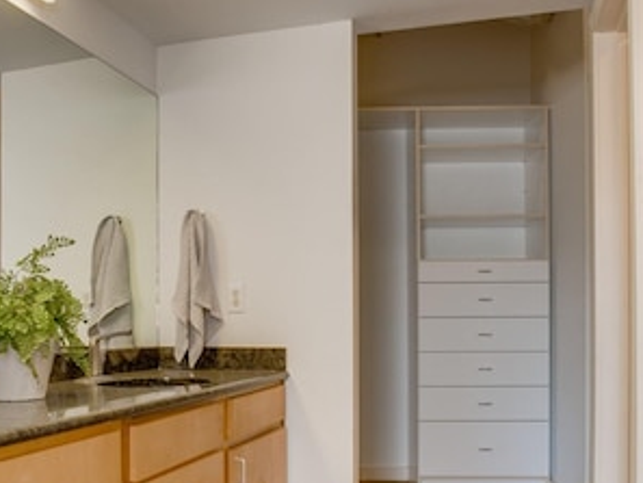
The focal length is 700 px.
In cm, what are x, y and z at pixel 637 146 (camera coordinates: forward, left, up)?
(181, -75, 22)

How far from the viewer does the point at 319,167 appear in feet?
9.21

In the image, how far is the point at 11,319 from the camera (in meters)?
1.59

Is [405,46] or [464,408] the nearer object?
[464,408]

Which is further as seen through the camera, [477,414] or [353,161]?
[477,414]

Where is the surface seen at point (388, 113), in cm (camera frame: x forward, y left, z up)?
(430, -38, 73)

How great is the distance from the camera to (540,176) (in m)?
4.37

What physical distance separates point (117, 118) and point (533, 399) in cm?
278

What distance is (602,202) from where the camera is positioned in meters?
2.64

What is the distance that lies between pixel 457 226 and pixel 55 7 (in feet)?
9.37

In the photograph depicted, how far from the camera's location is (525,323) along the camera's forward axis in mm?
4144

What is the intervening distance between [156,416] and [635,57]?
1463 millimetres

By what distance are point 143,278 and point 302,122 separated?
0.90 m

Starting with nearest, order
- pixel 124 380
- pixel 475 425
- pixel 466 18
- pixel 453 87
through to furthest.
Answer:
pixel 124 380 → pixel 466 18 → pixel 475 425 → pixel 453 87

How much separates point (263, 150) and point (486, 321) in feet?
6.30

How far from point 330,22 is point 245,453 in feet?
5.49

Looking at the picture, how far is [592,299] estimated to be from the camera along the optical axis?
2683 millimetres

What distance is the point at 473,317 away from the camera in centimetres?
414

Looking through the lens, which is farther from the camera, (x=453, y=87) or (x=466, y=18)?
(x=453, y=87)

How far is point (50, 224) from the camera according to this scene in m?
2.36

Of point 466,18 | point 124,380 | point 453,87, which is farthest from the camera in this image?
point 453,87

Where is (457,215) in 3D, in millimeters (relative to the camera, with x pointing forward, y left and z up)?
(4317, -793, 138)

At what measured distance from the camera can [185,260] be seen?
2.72 meters
